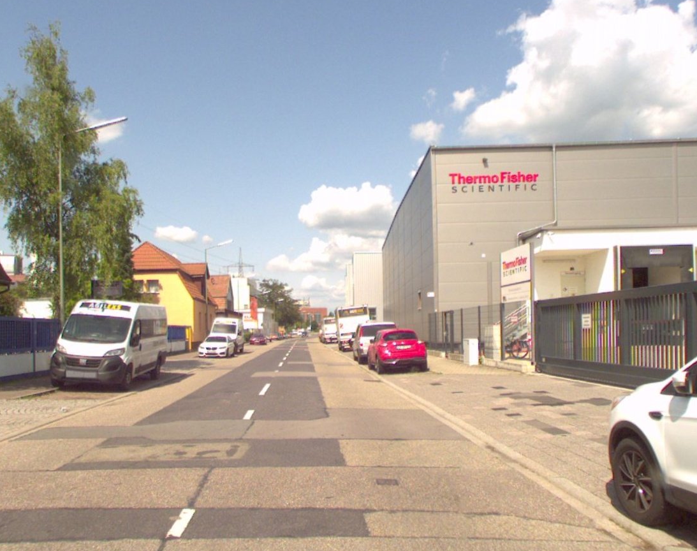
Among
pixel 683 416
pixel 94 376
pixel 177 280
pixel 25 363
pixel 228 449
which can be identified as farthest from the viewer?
pixel 177 280

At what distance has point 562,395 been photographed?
12845mm

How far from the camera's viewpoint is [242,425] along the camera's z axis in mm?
9562

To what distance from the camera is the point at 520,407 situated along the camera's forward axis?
37.0 feet

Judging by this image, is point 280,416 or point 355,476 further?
point 280,416

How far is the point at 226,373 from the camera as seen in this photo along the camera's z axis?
73.3 feet

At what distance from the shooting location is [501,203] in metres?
32.8

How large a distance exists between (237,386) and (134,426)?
687 cm

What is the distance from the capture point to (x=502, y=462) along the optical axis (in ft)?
23.9

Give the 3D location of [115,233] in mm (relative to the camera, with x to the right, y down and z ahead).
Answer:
(-8272, -1430, 21228)

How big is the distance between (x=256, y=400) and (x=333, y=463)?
6.42 metres

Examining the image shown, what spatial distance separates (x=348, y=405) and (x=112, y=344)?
7187 millimetres

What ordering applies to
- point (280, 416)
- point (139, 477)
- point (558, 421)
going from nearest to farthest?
1. point (139, 477)
2. point (558, 421)
3. point (280, 416)

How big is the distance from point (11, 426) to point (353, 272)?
68573 mm

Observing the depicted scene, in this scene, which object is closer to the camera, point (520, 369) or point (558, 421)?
point (558, 421)

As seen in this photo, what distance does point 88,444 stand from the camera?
315 inches

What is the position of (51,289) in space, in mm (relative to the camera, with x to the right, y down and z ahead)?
(-11422, 531, 22721)

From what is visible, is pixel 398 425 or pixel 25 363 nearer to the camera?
pixel 398 425

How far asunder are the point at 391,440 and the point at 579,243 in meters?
23.6

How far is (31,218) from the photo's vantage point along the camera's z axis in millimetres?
22901

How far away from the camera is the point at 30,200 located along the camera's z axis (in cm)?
2246

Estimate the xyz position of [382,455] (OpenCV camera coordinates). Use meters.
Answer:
(0.38, 2.16, 7.39)

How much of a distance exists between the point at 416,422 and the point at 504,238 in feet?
78.5
